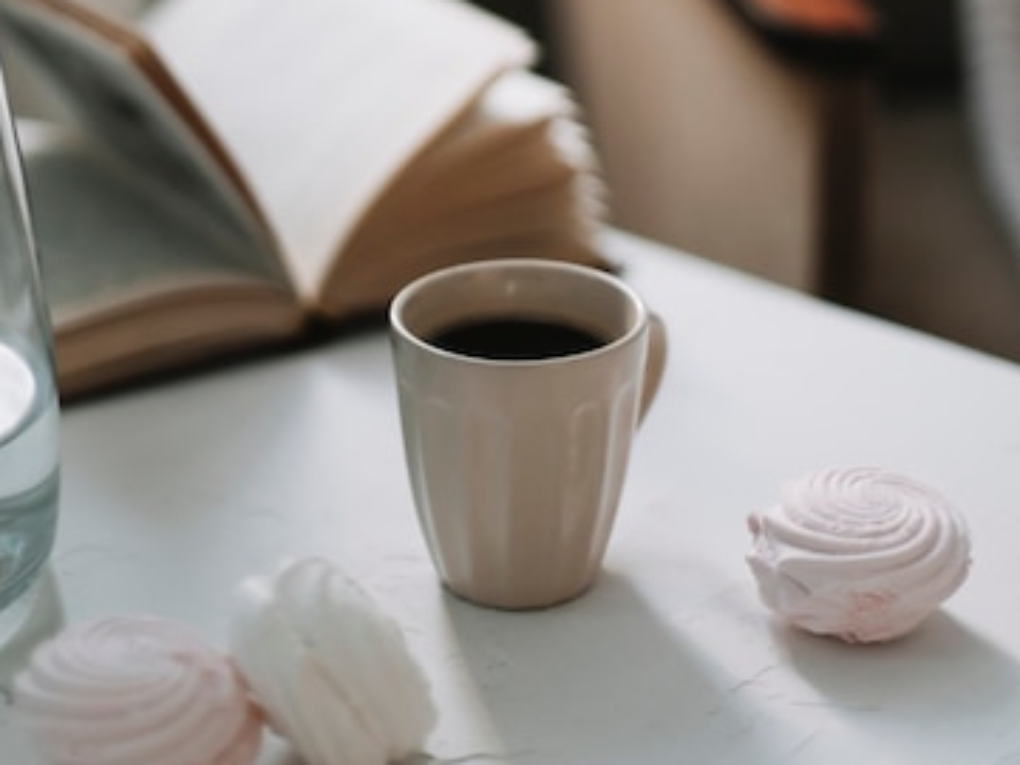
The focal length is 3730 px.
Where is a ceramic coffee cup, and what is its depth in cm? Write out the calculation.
Pixel: (519, 420)
Endpoints: (511, 604), (528, 262)
Apparent size = sqrt((528 - 511)**2 + (604 - 262)**2) = 342 px
Real size ~ 9.3 cm
Distance from the camera = focal length * real size / apparent size = 3730 * 9.3 / 342 = 101.4 cm
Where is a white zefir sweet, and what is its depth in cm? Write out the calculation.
Pixel: (137, 706)
Endpoints: (15, 687), (262, 732)
Apparent size = sqrt((262 - 15)**2 + (732 - 687)**2) = 251 px
Real size ~ 6.2 cm
Distance from the camera = focal length * real size / apparent size = 3730 * 6.2 / 251 = 92.1 cm
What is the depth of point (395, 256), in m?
1.20
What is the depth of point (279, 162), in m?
1.26
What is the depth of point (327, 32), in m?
1.33
